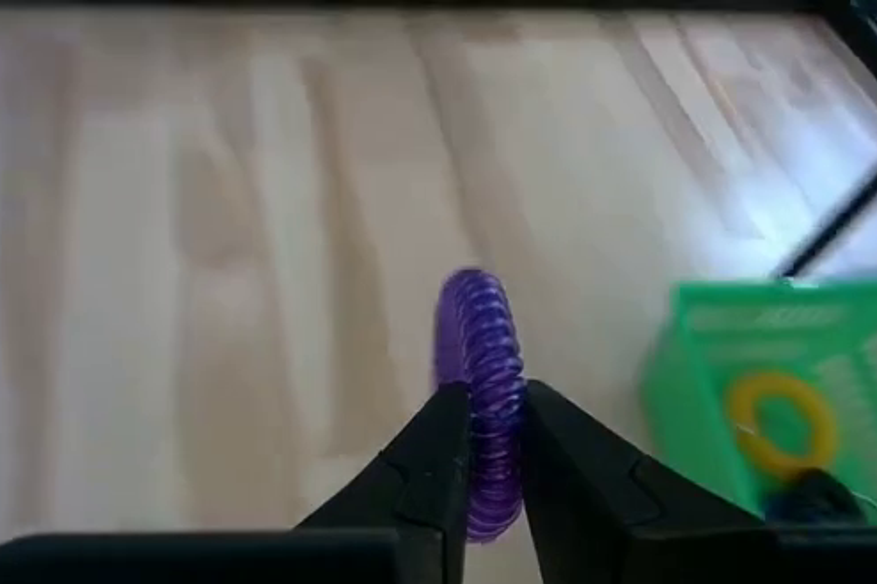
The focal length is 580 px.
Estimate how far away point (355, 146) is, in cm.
30.9
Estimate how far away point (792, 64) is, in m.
0.423
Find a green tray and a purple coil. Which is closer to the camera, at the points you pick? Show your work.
Green tray: pixel (837, 334), depth ≈ 26.0 cm
Purple coil: pixel (478, 361), depth ≈ 10.3 cm
Comparison: 10.3 < 26.0
Answer: purple coil
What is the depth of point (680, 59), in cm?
40.2
